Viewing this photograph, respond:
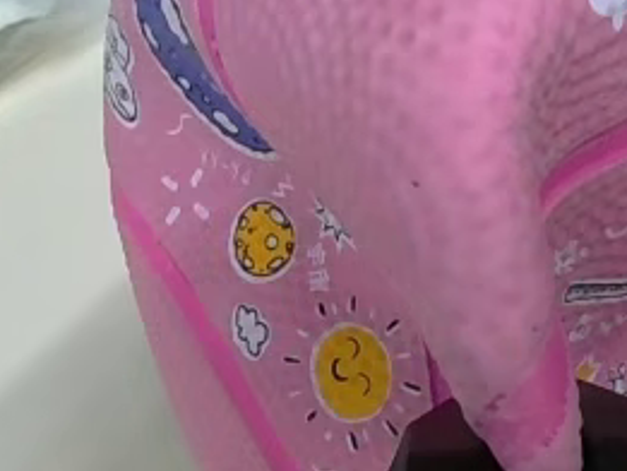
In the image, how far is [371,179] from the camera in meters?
0.070

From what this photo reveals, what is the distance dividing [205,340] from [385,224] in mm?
68

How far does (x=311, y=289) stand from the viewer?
11.6cm

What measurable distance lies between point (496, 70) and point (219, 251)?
0.212ft

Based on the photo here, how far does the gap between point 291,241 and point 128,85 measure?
0.032 meters

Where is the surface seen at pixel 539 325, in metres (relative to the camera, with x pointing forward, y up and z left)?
(0.066, -0.006, -0.016)

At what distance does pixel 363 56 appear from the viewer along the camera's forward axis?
7.1 cm

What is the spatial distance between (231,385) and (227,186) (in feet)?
0.094

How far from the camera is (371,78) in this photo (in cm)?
7.0

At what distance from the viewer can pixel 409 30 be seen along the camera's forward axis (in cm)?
6.9

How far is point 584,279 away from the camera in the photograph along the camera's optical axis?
10.4 centimetres

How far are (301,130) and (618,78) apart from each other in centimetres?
2.8

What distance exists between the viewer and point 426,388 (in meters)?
0.106

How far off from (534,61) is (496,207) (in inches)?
0.49

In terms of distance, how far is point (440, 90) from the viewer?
6.7cm

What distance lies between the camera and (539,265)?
0.066 m

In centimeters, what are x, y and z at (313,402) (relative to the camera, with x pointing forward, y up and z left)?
(11.9, -2.1, 0.0)

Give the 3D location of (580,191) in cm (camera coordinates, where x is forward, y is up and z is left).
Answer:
(8.9, 0.4, -2.6)
